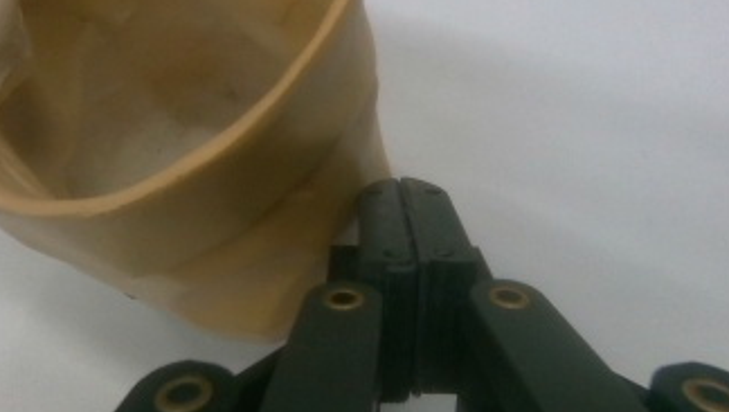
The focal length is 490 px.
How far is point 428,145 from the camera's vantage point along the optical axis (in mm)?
145

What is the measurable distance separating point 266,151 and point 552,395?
4.4 cm

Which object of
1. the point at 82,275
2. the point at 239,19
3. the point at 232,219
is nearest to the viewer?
the point at 232,219

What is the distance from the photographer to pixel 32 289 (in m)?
0.136

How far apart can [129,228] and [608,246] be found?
0.114 meters

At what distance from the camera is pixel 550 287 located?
0.124m

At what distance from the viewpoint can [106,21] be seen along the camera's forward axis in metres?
0.108

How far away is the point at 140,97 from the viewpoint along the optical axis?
0.416 ft

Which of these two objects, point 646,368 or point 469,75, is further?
point 469,75

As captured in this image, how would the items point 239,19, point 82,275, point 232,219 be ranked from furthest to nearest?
point 82,275, point 239,19, point 232,219

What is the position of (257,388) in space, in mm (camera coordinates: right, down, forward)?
(-13, 23, 62)

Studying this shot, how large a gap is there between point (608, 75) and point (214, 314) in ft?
0.443

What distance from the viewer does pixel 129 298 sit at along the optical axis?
133mm

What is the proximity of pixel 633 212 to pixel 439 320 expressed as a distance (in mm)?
82

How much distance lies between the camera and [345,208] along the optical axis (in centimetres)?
8.6

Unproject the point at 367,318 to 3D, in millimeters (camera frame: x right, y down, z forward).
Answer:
(0, 15, 64)

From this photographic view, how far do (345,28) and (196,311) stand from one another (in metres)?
0.051

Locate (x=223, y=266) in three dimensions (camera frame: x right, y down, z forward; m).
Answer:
(-0.023, 0.010, 0.079)

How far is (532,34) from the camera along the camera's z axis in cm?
16.1

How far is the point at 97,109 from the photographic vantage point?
0.119 m

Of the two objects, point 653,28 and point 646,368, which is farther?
point 653,28

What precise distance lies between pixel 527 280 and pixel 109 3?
0.118 metres

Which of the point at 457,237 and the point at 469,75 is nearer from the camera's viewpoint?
the point at 457,237
